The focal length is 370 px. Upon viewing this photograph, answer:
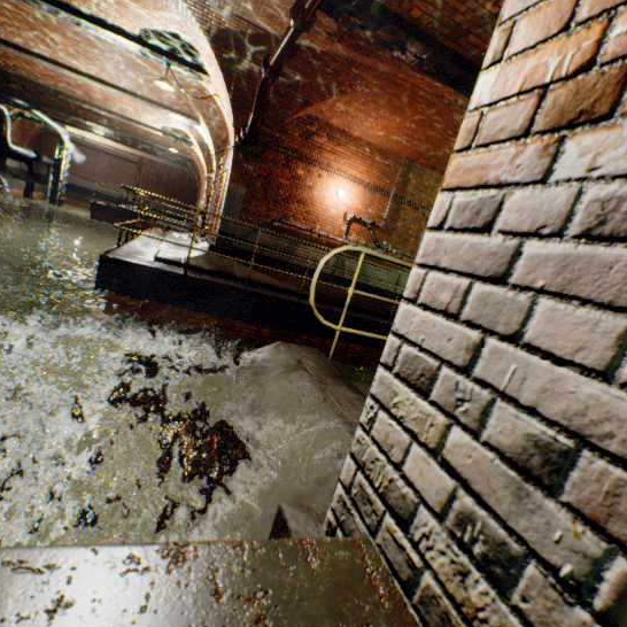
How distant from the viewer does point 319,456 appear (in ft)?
6.17

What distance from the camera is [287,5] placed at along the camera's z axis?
5.93 m

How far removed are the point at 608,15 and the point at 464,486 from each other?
84cm

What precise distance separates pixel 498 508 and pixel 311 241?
33.5 ft

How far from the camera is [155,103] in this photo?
42.2 feet

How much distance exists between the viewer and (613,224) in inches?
21.3

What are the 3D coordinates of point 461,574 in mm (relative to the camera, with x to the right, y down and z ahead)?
(263, 467, 632)

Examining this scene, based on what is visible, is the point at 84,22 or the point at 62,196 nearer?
the point at 84,22

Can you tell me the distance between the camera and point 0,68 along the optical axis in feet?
49.5

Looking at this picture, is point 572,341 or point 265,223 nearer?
point 572,341

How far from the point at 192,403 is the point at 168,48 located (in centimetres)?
906

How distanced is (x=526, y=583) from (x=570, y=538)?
107mm

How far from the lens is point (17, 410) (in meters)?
2.53

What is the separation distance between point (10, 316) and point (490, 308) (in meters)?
20.9

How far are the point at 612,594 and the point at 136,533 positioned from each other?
4.98 ft

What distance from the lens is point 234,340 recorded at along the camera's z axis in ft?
26.8

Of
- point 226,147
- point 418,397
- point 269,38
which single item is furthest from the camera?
point 226,147

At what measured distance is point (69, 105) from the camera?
1933 cm

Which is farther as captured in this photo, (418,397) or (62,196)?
(62,196)

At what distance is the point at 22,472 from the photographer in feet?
5.68

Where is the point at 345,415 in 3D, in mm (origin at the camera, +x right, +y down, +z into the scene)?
(196, 631, 2232)

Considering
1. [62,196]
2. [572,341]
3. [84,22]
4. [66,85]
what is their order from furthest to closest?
[62,196] > [66,85] > [84,22] > [572,341]

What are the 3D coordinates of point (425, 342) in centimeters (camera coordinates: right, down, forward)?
(26, 7, 86)
